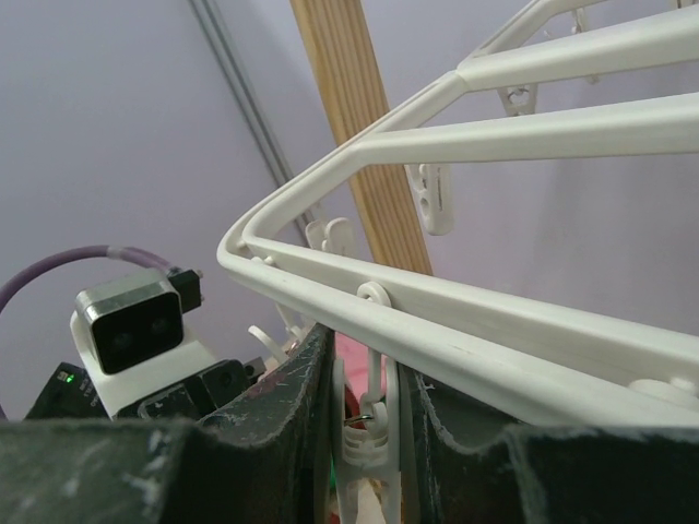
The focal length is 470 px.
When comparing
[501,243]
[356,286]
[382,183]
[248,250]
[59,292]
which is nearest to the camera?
[356,286]

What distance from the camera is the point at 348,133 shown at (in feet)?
1.10

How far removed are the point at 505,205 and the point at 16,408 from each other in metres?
0.76

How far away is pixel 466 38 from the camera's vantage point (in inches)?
20.63

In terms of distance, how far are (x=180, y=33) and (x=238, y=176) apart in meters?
0.25

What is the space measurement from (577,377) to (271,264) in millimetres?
117

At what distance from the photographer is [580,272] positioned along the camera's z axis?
23.22 inches

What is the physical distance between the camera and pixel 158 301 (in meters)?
0.24

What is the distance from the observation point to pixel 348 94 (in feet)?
1.09

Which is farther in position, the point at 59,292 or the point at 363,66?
the point at 59,292

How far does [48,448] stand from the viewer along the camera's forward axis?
0.110 feet

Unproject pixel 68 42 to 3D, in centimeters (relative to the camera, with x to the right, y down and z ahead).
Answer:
(-40.3, -31.6, 70.4)

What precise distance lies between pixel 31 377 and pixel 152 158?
0.38m

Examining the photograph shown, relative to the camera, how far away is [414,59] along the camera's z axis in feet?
1.93

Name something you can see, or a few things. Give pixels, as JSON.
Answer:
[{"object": "white clip", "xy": [367, 442]}]

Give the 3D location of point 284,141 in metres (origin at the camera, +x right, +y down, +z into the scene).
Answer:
(-0.118, -0.224, 0.887)

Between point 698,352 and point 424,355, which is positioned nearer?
point 698,352

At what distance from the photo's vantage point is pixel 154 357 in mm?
253
